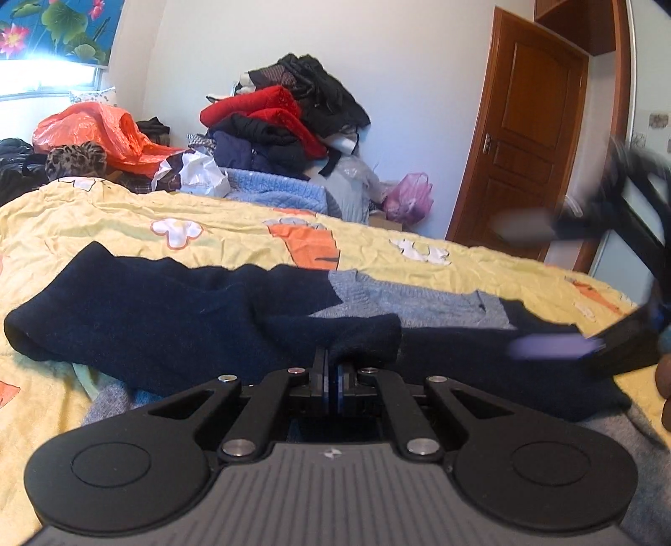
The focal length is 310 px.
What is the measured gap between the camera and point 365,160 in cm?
208.2

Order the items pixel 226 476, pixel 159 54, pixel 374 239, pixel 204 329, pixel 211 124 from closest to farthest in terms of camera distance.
pixel 226 476 → pixel 204 329 → pixel 374 239 → pixel 211 124 → pixel 159 54

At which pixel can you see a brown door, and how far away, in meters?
(524, 138), 1.818 meters

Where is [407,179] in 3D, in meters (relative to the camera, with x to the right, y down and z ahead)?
(0.468, -0.611, 1.810)

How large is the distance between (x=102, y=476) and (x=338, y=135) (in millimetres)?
1800

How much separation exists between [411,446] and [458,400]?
3.2 cm

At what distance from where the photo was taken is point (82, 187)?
36.6 centimetres

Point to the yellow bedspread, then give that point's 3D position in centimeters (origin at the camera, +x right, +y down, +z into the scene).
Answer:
[125,223], at (-23.5, -6.4, 29.9)

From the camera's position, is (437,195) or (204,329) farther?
(437,195)

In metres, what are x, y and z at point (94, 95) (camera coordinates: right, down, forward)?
(-1.488, -1.152, 1.279)

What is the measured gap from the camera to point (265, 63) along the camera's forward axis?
1853 millimetres

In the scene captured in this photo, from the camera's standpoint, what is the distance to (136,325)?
0.165 meters

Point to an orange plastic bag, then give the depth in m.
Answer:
(100, 129), 0.553 m

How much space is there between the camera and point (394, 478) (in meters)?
0.050

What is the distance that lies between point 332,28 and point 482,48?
3.583 ft

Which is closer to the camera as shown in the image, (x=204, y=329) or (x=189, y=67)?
(x=204, y=329)

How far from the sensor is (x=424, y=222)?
2186 millimetres

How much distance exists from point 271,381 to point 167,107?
2760 millimetres

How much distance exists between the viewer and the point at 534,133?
178.7cm

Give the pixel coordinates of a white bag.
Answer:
(192, 171)

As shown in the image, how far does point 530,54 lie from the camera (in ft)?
5.024
